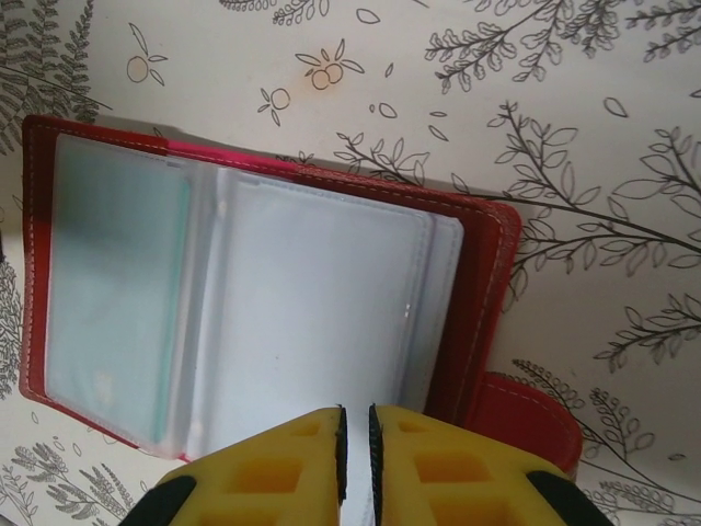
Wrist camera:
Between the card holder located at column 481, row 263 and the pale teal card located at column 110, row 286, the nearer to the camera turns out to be the card holder.
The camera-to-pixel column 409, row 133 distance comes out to 11 centimeters.
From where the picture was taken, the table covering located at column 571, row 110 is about 9 centimeters away.
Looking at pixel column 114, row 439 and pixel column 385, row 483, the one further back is pixel column 114, row 439.
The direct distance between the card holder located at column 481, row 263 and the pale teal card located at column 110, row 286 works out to 11 centimeters.
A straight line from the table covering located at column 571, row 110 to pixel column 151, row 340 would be 13 centimeters long.
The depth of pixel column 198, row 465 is 7 centimeters.
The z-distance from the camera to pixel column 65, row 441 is 17 centimeters.
